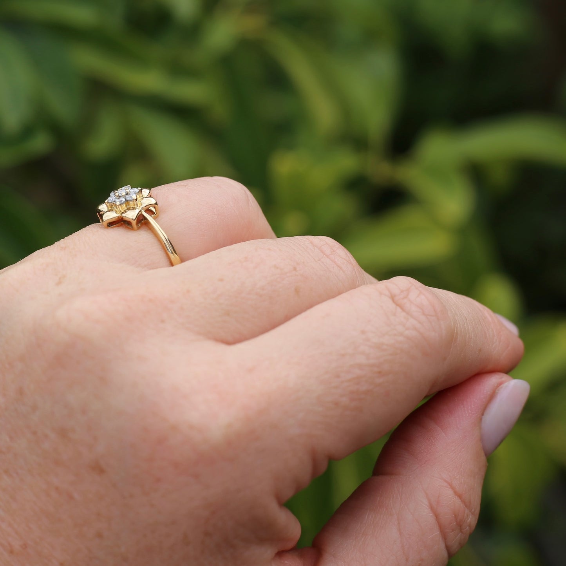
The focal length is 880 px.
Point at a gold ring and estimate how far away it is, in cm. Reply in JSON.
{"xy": [135, 214], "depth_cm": 16.6}
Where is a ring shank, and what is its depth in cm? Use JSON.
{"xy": [162, 239], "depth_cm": 16.4}
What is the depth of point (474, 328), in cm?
16.2
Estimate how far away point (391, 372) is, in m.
0.146
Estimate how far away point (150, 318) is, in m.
0.147
